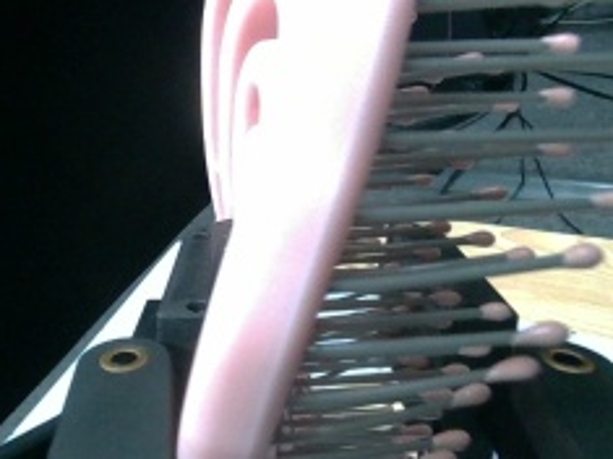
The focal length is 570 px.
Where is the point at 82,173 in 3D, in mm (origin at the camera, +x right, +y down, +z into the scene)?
(-471, -118, 1151)

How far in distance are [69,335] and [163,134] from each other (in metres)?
0.50

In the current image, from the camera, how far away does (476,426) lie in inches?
3.12

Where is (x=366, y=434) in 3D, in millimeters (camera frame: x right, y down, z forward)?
(8, 26, 74)

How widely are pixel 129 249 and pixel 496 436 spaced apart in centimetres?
127.2

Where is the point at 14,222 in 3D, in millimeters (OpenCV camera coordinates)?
(-569, -13, 1056)

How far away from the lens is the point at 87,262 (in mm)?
1192

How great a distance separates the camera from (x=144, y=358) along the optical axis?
0.07m

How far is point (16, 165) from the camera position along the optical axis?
1043 mm

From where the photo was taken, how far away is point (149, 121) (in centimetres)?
125.9

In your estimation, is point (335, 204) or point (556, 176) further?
point (556, 176)

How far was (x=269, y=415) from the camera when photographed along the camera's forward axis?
5.7 centimetres

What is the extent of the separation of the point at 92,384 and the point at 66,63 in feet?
3.83

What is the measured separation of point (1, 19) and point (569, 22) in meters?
1.54

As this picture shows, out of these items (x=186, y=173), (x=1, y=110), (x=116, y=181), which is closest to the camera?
(x=1, y=110)

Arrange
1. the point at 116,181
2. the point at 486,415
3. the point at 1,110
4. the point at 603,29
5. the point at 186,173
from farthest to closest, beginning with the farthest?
the point at 603,29 > the point at 186,173 > the point at 116,181 > the point at 1,110 > the point at 486,415

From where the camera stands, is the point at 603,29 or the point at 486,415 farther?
the point at 603,29

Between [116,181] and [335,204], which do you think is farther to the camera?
[116,181]

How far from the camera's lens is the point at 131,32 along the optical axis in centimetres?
118.1

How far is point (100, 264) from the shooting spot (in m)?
1.22

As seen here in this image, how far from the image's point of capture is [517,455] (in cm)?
6.9

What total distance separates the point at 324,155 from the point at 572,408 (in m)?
0.04

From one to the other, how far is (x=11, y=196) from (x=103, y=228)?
0.21m
